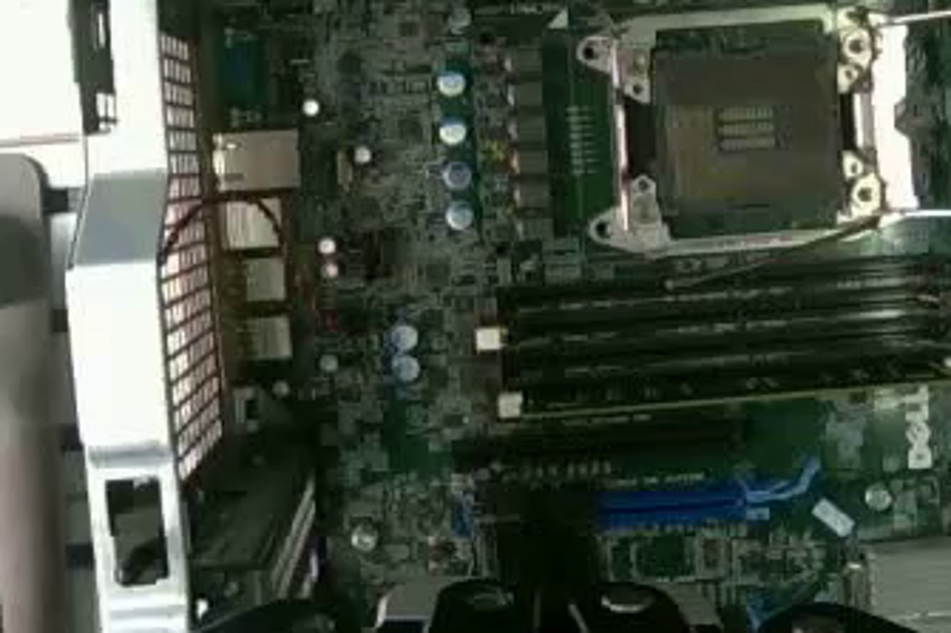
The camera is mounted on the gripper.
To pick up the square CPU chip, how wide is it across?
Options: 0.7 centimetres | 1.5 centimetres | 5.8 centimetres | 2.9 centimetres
5.8 centimetres
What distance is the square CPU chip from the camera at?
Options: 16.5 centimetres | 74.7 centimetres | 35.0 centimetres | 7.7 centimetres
35.0 centimetres
